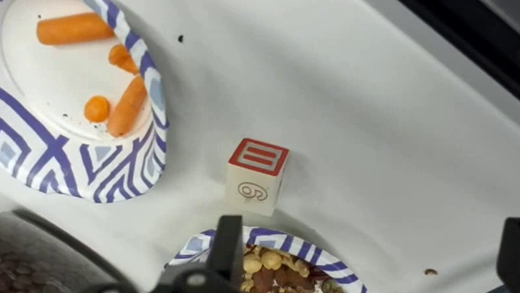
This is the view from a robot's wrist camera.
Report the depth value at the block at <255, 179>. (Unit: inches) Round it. 11
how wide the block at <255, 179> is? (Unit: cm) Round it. 3
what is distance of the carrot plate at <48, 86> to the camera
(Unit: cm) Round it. 31
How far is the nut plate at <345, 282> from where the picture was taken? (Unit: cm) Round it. 29
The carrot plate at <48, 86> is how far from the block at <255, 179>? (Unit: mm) 152
